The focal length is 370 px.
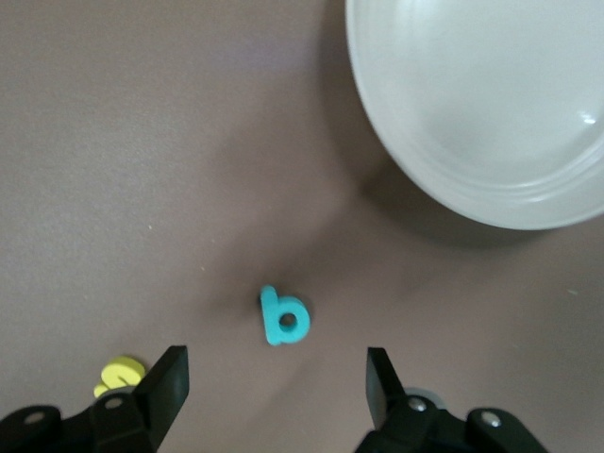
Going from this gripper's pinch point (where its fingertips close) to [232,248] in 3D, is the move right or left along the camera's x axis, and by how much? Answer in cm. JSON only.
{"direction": "left", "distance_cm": 2.7}

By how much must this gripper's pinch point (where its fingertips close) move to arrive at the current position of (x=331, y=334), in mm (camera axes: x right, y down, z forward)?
(27, 2, 49)

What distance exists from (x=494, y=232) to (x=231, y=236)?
0.15 metres

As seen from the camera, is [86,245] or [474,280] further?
[474,280]

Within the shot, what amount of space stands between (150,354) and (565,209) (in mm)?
240

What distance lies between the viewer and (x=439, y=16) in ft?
0.59

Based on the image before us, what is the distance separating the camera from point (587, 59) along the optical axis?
0.19m

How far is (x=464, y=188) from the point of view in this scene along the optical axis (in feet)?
0.63

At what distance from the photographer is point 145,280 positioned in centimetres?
19.3

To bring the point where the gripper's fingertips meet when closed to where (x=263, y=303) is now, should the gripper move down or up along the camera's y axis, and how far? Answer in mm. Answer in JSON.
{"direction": "up", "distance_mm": 19}

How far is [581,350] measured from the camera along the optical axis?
0.24 metres

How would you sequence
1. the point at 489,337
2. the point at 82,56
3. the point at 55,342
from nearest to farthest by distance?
1. the point at 82,56
2. the point at 55,342
3. the point at 489,337

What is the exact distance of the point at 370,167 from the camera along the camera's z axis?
19.6 cm

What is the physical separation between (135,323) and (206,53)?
0.14 meters

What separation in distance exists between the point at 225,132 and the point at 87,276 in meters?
0.10

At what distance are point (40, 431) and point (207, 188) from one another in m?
0.12

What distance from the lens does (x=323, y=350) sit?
214mm

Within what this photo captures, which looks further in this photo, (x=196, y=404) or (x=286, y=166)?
(x=196, y=404)

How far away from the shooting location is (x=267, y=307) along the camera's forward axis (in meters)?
0.20

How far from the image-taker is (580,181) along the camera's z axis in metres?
0.20

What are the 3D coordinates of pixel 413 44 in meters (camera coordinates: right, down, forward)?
(0.054, -0.091, 0.180)

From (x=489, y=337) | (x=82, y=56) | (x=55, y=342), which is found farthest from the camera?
(x=489, y=337)

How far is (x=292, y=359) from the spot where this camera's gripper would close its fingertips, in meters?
0.05

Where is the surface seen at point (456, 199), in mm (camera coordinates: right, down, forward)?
(76, -14, 181)

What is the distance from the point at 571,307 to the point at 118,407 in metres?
0.26

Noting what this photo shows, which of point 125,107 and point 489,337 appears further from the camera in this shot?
point 489,337

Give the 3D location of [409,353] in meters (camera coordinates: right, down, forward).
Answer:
(0.064, 0.076, 0.221)
